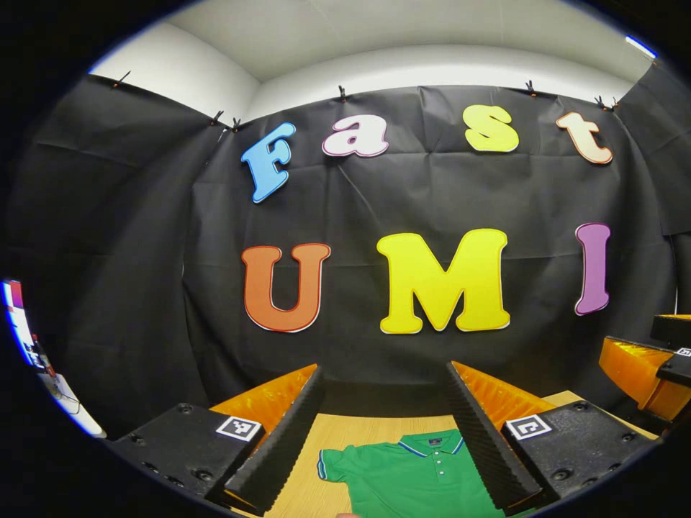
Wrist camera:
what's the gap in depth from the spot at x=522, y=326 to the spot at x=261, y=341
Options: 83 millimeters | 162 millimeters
162 millimeters
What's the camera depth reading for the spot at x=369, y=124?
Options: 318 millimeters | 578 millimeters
578 millimeters
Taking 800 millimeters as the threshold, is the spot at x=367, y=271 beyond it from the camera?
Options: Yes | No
No
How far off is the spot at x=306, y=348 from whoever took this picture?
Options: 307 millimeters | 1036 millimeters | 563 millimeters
563 millimeters
